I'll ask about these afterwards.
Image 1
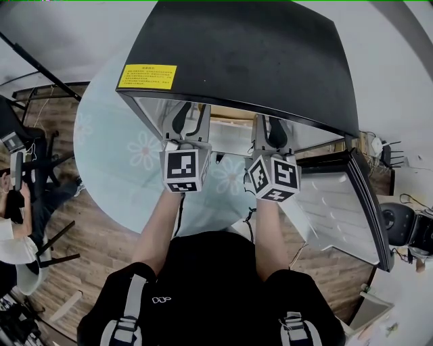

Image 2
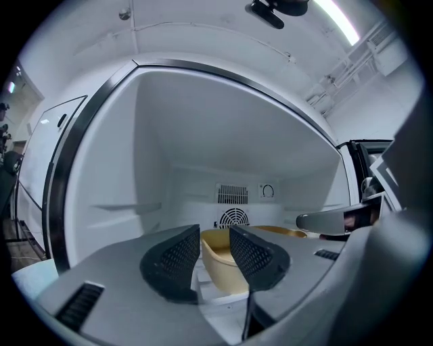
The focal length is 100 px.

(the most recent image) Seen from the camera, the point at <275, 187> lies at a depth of 315 millimetres.
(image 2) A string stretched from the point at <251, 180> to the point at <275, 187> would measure 99 millimetres.
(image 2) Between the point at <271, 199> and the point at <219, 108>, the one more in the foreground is the point at <219, 108>.
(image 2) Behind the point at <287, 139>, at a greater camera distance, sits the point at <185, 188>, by 119 millimetres.
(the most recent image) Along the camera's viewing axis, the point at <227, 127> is 117 millimetres out.
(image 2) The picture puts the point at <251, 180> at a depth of 296 millimetres.
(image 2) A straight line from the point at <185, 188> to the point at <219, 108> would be 197 millimetres long.
